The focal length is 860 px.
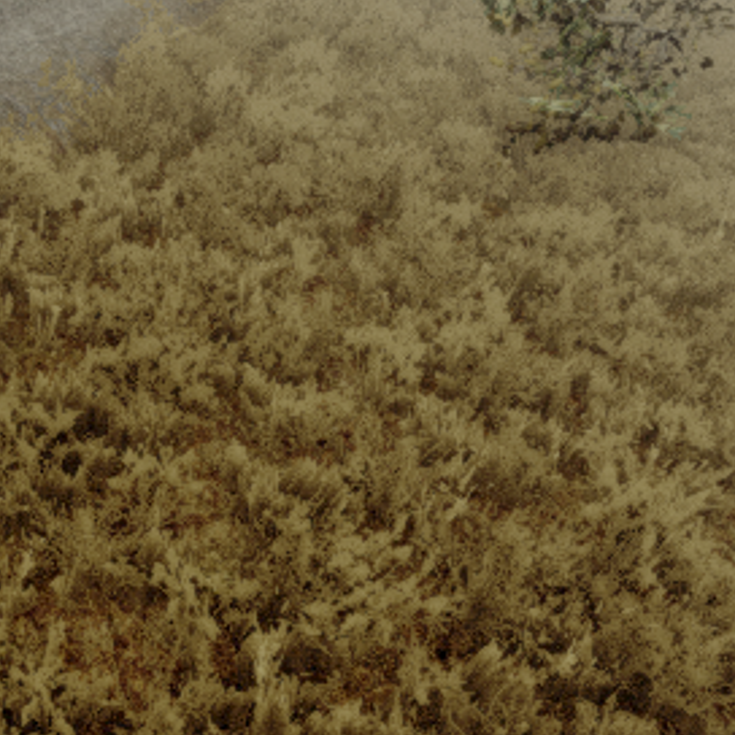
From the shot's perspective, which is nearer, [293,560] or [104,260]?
[293,560]

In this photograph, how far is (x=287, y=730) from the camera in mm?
3836

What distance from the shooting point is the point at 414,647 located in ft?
13.5

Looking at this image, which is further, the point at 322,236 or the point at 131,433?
the point at 322,236

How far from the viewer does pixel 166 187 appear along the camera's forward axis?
654 cm

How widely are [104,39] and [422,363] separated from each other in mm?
4893

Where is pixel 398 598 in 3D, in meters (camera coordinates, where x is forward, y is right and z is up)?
(3.98, 0.09, -0.97)

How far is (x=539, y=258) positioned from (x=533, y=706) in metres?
3.58

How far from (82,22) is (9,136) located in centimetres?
285

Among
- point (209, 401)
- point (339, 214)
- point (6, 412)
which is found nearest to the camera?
point (6, 412)

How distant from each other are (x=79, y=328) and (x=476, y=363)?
8.52 ft

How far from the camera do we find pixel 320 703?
13.2 feet

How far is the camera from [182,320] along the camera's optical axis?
16.2ft

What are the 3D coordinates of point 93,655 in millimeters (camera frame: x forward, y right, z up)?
(3947, -1268, -1296)

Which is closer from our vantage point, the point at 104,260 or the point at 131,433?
the point at 131,433

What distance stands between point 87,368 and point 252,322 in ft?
4.07

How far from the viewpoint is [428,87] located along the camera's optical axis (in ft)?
30.1

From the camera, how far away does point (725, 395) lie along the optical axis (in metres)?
6.46

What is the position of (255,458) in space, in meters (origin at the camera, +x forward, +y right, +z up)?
(5.14, -0.69, -0.51)

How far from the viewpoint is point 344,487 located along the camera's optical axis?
4.72 meters

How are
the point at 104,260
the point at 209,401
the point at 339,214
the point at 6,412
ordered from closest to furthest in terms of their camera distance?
the point at 6,412 → the point at 209,401 → the point at 104,260 → the point at 339,214

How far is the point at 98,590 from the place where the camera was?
422 centimetres

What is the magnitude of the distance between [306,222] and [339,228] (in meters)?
0.30
